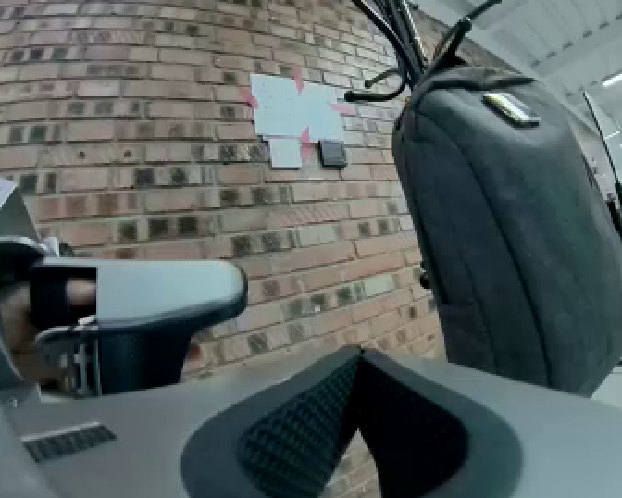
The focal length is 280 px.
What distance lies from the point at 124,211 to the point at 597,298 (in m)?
0.802

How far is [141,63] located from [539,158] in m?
0.893

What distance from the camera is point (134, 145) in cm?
60.3

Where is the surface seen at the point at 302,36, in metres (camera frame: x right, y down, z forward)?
(-0.057, -0.744, 0.826)

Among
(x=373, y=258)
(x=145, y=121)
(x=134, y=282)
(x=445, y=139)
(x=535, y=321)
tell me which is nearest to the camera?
(x=134, y=282)

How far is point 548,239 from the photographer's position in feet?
0.614

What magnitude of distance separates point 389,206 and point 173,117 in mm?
688

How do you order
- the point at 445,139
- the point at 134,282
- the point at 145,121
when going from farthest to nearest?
the point at 145,121, the point at 445,139, the point at 134,282

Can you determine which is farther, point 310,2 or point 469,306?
point 310,2

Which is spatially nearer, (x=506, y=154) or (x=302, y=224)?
(x=506, y=154)

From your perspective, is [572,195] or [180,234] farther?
[180,234]

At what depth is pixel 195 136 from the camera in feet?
2.177

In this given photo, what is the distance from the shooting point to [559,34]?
1514mm

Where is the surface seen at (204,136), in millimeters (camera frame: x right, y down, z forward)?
(-279, -279, 672)

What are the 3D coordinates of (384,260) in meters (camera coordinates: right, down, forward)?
(0.226, 0.038, 0.852)

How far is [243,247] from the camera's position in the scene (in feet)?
2.260

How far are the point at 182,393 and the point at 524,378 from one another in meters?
0.253

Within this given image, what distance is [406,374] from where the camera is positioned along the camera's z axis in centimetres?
8.8

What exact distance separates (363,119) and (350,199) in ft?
1.017

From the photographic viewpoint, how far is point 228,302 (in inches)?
5.89

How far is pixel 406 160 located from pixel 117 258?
2.013 ft

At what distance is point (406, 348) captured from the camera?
845mm

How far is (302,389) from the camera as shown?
84 mm
